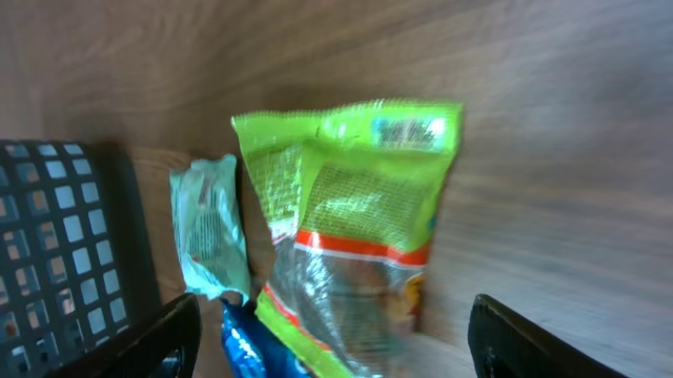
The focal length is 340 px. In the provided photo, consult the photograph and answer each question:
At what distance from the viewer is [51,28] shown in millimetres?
478

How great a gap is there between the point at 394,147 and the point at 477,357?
0.11 m

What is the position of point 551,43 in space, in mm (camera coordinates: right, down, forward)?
(92, -60, 142)

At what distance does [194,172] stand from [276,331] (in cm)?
14.5

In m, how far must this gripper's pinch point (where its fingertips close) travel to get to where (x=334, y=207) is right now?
0.09

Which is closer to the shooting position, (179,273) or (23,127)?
(179,273)

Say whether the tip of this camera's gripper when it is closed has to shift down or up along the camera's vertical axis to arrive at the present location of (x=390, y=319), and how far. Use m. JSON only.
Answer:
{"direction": "down", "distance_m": 0.038}

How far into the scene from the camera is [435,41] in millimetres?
170

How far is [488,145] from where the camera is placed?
16.5cm

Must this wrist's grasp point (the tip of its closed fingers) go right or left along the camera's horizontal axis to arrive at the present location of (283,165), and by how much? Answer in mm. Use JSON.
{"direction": "left", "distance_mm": 31}

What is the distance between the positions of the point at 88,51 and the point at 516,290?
20.35 inches

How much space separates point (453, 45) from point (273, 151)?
0.12 metres

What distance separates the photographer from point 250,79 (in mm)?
255

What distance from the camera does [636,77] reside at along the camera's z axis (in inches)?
5.06

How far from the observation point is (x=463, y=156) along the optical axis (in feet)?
0.57

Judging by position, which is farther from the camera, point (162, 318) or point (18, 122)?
point (18, 122)

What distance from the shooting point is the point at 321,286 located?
18.5 centimetres

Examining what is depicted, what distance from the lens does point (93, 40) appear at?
40.4cm

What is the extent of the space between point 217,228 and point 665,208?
272 millimetres

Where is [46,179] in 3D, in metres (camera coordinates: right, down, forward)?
(-0.285, -0.008, 0.336)

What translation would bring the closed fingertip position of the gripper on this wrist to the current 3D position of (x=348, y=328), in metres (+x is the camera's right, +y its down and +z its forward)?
(0.008, 0.039, 0.084)

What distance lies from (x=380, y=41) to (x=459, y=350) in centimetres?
18.3

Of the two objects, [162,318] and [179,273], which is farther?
[179,273]

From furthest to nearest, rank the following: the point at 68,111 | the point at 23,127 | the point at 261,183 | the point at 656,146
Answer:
the point at 23,127
the point at 68,111
the point at 261,183
the point at 656,146

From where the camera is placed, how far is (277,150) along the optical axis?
218 millimetres

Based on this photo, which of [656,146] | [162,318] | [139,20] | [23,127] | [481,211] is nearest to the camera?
[162,318]

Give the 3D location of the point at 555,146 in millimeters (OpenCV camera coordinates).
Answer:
(98, -18, 149)
